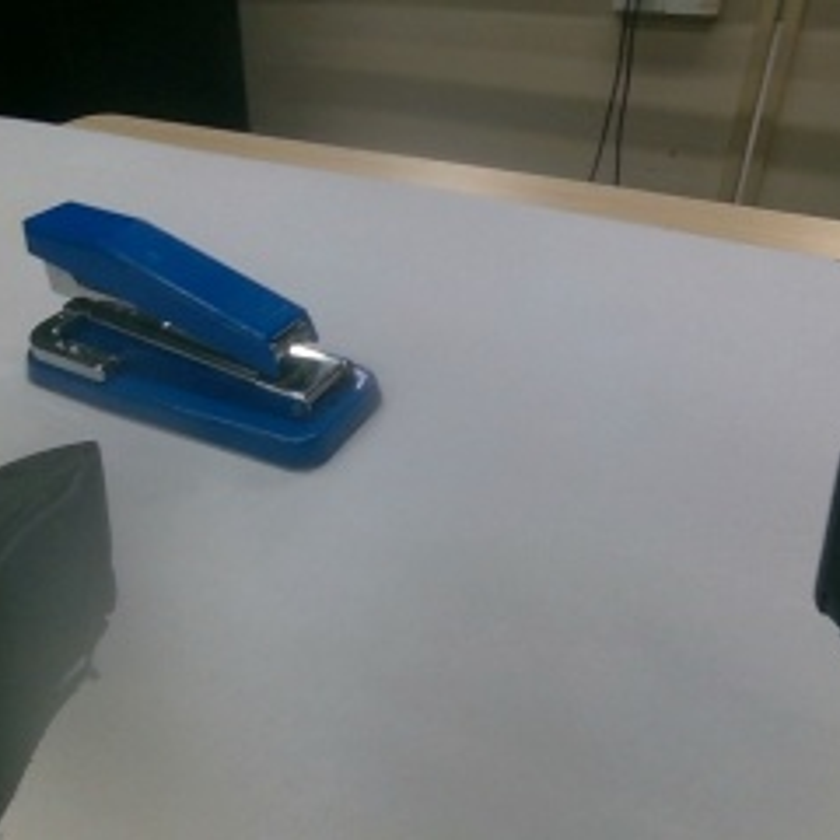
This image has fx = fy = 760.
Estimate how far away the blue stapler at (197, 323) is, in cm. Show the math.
Physical span ≈ 5.7 cm
Edge pixels: (163, 426), (218, 264)
Span in pixels = √((218 − 163)² + (426 − 264)²) = 171 px
Distance from the camera = focal length × physical span / span in pixels = 760 × 5.7 / 171 = 25.3 cm
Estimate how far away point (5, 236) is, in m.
0.396
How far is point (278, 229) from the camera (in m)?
0.388
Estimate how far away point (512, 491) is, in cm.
22.6
